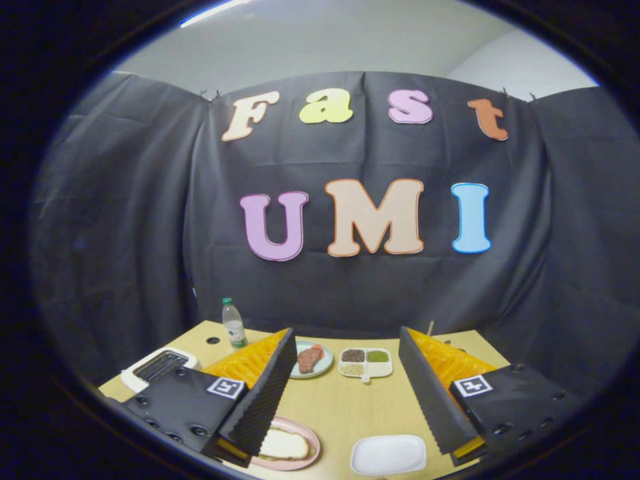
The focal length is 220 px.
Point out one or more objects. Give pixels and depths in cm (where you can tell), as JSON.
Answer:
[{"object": "white rectangular tray", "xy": [388, 455]}, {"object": "white toaster", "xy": [158, 367]}, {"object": "wooden table", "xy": [341, 407], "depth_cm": 37.4}, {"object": "water bottle", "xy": [233, 323]}, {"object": "pink plate", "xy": [313, 441]}]

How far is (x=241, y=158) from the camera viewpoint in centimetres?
89.9

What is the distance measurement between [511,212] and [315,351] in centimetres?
94.7

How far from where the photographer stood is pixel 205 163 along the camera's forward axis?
0.958 meters

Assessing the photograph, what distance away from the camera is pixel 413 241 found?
73.7cm

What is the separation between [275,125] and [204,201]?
0.521 m

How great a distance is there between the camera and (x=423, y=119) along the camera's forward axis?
0.692m

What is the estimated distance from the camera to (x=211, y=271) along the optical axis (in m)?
0.962

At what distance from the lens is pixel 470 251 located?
684mm

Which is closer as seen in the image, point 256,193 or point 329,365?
point 329,365

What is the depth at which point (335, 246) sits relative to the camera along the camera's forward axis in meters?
0.808

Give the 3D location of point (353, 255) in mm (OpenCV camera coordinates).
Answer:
(123, 66, 798)

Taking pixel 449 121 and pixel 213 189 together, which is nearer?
pixel 449 121

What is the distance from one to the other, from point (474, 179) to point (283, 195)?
757mm

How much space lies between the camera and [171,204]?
950mm

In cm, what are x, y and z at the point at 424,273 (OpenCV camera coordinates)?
(38.4, 14.0, 73.7)

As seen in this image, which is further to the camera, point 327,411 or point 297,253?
point 297,253

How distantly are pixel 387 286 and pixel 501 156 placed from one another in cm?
80.5
